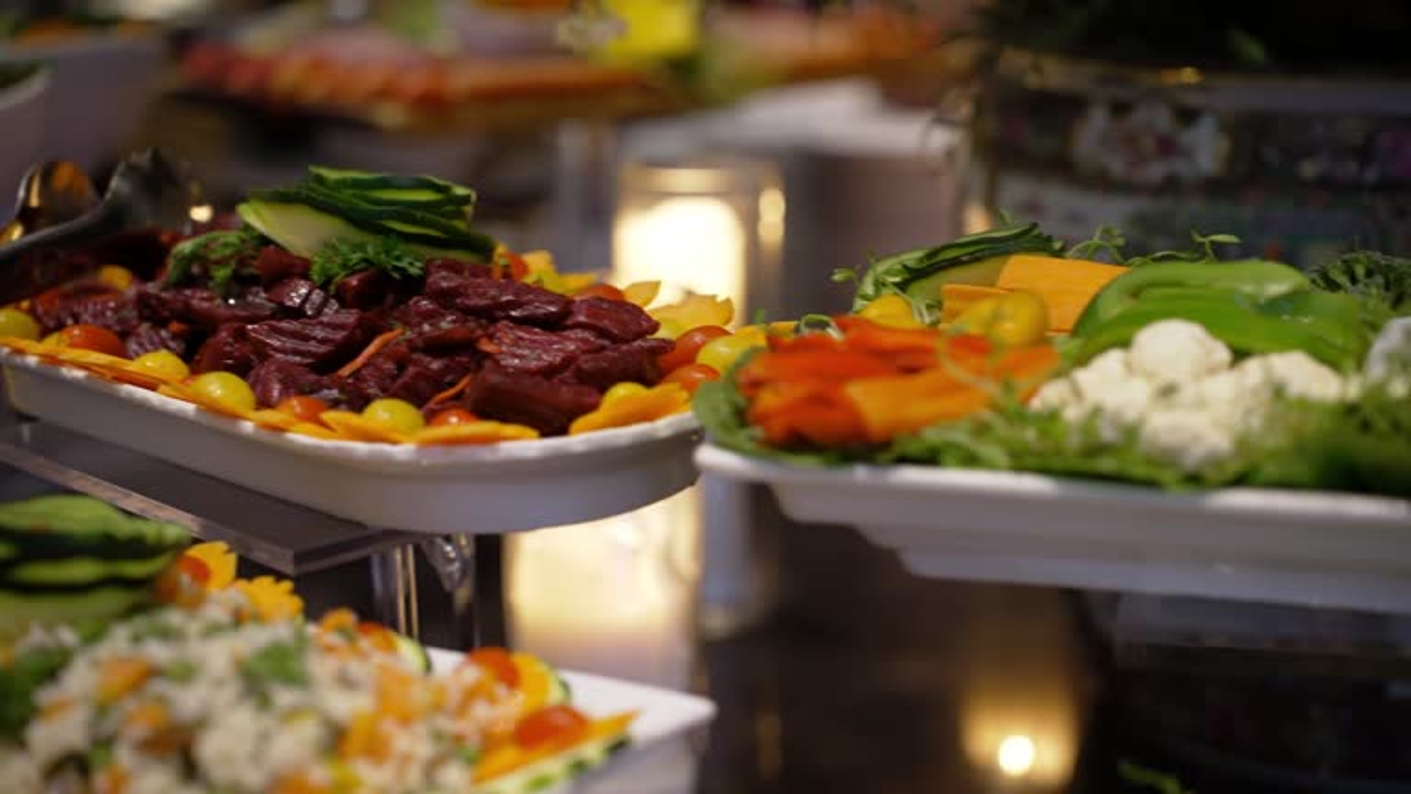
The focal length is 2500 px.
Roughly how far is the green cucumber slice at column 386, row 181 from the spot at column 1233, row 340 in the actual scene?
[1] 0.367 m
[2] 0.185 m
[1] 0.367 m
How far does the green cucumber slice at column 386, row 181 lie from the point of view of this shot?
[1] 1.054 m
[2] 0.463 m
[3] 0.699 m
[1] 1.054 m
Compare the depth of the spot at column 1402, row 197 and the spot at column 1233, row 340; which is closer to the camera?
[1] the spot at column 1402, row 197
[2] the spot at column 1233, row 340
[2] the spot at column 1233, row 340
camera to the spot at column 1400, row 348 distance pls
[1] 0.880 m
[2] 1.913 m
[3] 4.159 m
[1] 0.880 m
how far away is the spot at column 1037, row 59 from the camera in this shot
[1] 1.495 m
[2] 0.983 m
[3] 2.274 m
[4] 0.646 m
[1] 1.495 m
